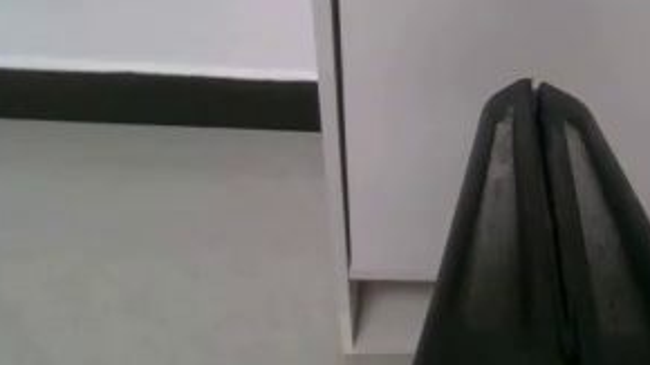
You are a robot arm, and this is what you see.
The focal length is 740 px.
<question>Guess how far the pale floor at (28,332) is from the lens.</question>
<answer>73.4 centimeters</answer>
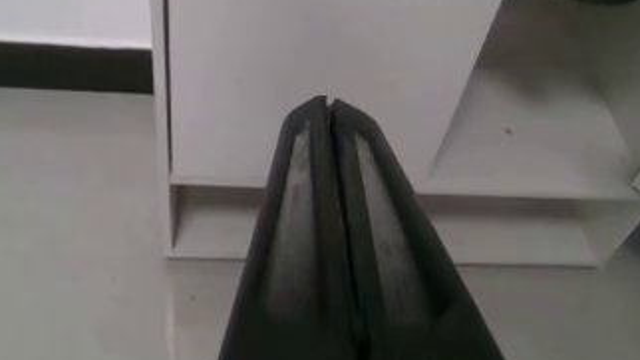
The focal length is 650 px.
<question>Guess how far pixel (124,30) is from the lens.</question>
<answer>82.7 centimeters</answer>
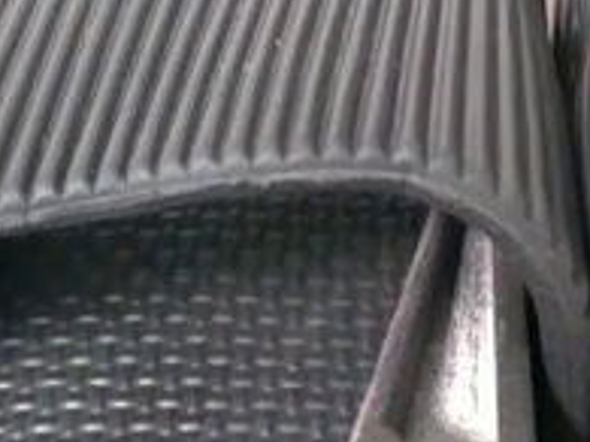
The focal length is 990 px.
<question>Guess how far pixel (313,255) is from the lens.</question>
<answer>10.6 centimeters</answer>
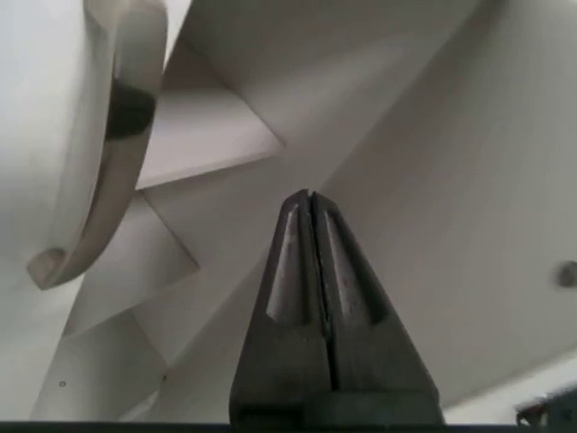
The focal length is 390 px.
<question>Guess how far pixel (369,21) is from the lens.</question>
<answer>30.0 centimeters</answer>
